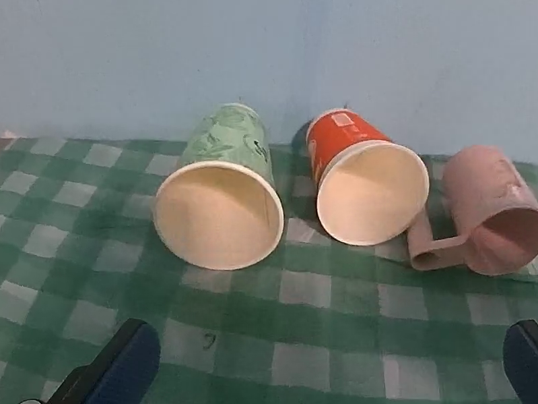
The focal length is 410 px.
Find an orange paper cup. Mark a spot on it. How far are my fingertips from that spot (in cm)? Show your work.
Where the fingertips would meet: pixel (327, 308), depth ≈ 13.1 cm
Orange paper cup: pixel (371, 182), depth ≈ 33.2 cm
Ahead = object depth - fingertip depth = 33.2 - 13.1 = 20.1 cm
Right of the fingertips ≈ 3.5 cm
Down from the fingertips ≈ -4.9 cm
Total distance = √(ahead² + right² + down²) = √(20.1² + 3.5² + (-4.9)²) = 21.0 cm
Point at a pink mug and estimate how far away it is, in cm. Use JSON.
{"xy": [472, 191], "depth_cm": 30.8}
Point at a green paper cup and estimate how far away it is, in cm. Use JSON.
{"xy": [217, 210], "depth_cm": 30.3}
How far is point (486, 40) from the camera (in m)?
0.355
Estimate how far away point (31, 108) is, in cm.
35.0
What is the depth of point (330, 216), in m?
0.312
